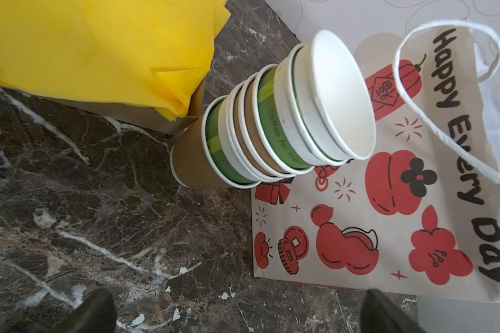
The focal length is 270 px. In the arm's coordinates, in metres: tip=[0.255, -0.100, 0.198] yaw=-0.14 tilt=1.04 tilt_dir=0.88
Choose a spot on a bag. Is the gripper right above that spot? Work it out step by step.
Bag: pixel (415, 220)
Where the gripper would land: (90, 279)
Gap right in the image ≈ 0.193 m
Gap up in the image ≈ 0.043 m
Image right, in the arm's axes = (cos(yaw), sin(yaw)) = (cos(-0.14), sin(-0.14)) = (0.990, -0.140)
Image up, in the arm's axes = (-sin(yaw), cos(yaw)) = (0.140, 0.990)
Move = gap right · image right + gap up · image up = 0.193 · (0.990, -0.140) + 0.043 · (0.140, 0.990) = (0.197, 0.016) m
New position = tip + move = (0.255, -0.100) + (0.197, 0.016) = (0.452, -0.084) m
Length of the move = √(0.197² + 0.016²) = 0.198 m
Lined up (within 0.02 m)? 0.198 ≥ 0.02, so no
